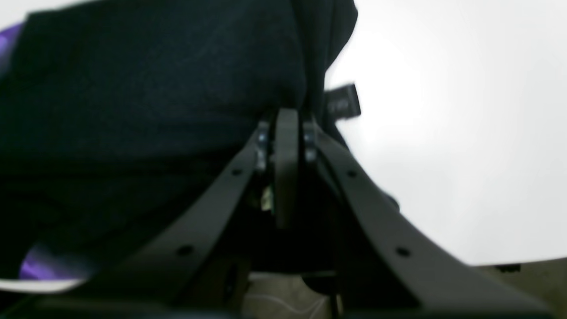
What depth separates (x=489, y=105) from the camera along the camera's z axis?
0.538 ft

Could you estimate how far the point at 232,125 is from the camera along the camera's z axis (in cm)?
15.6

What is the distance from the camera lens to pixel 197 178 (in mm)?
165

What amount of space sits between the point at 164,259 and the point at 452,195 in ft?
0.593

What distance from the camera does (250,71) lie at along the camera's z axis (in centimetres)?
14.9

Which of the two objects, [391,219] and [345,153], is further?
[345,153]

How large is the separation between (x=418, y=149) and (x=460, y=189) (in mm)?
39

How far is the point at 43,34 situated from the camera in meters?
0.158

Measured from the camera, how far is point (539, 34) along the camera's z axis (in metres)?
0.155

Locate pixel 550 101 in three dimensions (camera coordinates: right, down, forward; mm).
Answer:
(167, -36, 161)

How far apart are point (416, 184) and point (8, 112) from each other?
0.254 meters

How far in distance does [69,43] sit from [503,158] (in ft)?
0.892

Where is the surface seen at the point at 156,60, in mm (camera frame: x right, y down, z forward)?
(-72, -56, 156)

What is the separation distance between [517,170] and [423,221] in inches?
2.66

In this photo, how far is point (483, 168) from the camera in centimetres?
17.1

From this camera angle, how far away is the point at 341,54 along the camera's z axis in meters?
0.166

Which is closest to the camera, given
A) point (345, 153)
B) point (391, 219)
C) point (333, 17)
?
point (391, 219)

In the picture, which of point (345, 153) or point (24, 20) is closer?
point (345, 153)

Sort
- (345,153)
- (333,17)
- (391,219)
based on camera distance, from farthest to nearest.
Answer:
(333,17) > (345,153) > (391,219)

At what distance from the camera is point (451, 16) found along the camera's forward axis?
6.19 inches

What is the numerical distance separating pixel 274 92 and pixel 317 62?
2.8cm

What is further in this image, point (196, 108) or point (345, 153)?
point (196, 108)

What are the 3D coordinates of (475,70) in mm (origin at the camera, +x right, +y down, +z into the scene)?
(119, -55, 161)
